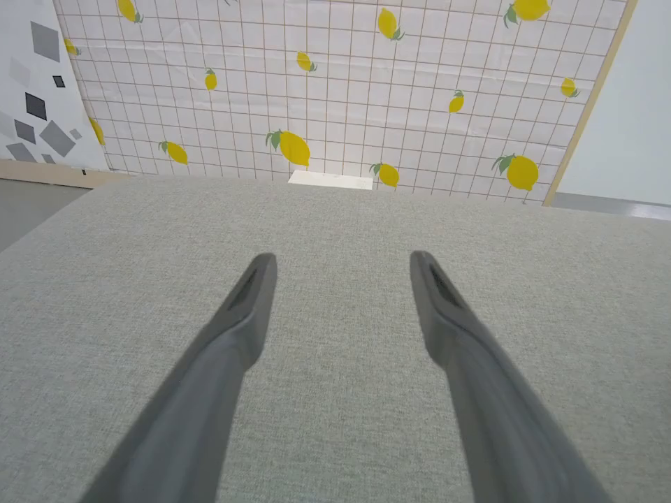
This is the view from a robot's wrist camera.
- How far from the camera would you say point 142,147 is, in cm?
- About 92.2 centimeters
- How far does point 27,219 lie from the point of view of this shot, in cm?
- About 91.8 centimeters
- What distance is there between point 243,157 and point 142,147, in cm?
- About 29.2 centimeters
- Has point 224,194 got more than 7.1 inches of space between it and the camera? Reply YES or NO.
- YES
